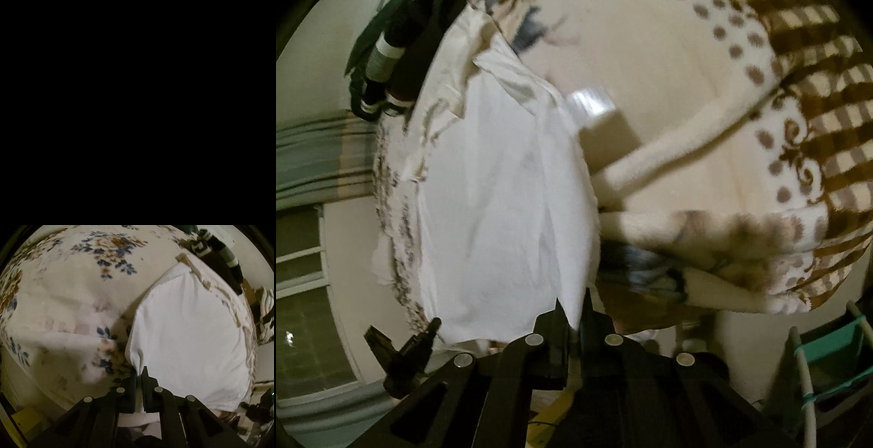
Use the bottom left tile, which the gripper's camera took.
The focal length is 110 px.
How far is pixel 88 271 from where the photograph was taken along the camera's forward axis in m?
0.140

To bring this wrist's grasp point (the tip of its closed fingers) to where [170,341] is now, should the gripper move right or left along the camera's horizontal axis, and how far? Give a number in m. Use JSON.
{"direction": "right", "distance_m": 0.050}

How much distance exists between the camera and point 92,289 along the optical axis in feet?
0.456

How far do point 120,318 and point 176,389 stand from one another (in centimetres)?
14.1

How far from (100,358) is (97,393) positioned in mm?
47

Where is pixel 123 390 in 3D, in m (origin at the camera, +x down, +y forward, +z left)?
(0.037, 0.075, 0.012)

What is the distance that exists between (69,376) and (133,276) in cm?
18.7

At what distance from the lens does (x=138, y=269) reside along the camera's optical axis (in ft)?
0.551

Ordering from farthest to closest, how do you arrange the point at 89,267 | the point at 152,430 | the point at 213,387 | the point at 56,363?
the point at 152,430, the point at 213,387, the point at 89,267, the point at 56,363

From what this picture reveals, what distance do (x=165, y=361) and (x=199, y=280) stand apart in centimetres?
22.7

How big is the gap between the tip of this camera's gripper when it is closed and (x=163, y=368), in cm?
4.4

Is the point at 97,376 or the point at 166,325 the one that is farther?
the point at 166,325

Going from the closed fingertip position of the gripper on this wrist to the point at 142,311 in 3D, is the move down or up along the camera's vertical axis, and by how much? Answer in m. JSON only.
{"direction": "up", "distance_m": 0.075}

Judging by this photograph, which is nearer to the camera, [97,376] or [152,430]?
[97,376]

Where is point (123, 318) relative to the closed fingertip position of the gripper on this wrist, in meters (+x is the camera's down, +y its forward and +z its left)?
(-0.070, 0.021, 0.021)

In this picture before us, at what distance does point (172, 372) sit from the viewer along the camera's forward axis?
15.3 centimetres

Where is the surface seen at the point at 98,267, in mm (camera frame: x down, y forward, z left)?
(-136, 147, 72)

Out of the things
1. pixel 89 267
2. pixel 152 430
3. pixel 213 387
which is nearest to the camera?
pixel 89 267

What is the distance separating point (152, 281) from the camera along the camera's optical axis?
17.1 cm

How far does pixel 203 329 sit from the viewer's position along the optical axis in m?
0.183

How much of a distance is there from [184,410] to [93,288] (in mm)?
187

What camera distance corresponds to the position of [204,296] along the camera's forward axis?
193mm

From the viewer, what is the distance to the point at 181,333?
6.61 inches

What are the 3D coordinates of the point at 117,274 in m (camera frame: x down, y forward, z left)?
(-0.118, 0.156, 0.036)

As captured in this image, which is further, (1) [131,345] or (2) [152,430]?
(2) [152,430]

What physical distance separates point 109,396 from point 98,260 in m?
0.223

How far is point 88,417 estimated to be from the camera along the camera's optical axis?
0.050 meters
